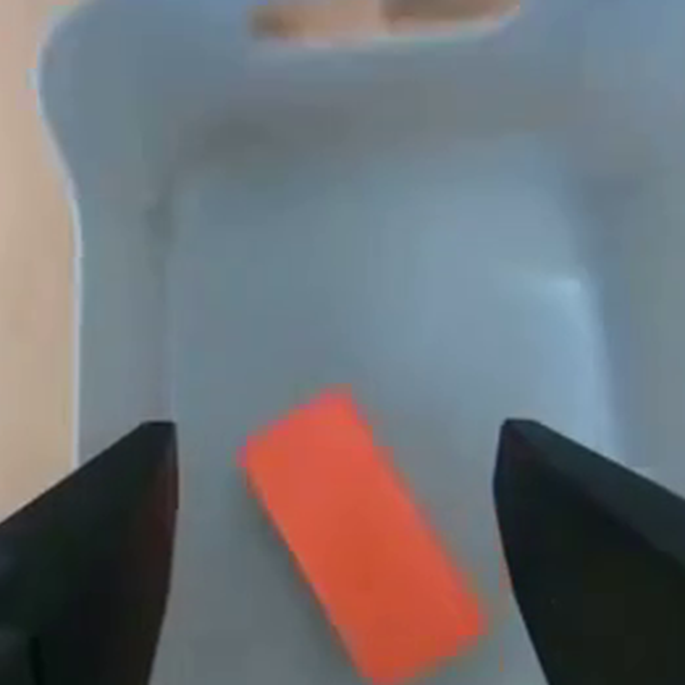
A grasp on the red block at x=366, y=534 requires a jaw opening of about 0.028 meters.
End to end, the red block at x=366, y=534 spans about 0.058 meters.
